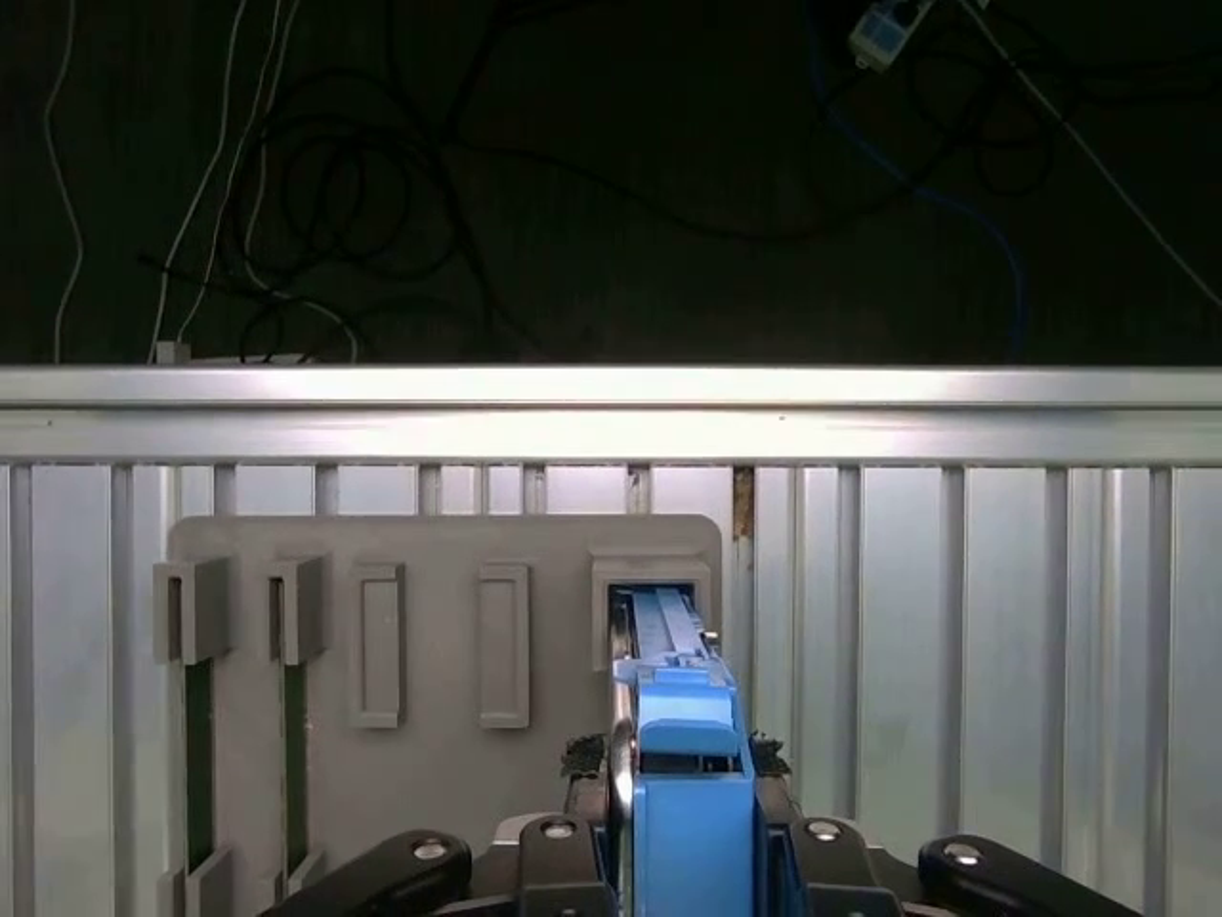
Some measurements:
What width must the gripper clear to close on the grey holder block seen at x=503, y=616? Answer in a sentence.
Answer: A grasp on the grey holder block seen at x=503, y=616 requires a jaw opening of about 1.9 cm.
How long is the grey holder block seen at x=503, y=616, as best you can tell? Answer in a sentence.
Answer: Judging from the image, the grey holder block seen at x=503, y=616 is about 5.9 cm long.
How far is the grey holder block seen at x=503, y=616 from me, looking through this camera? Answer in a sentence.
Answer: From the viewpoint of this photo, the grey holder block seen at x=503, y=616 is 27.2 cm away.
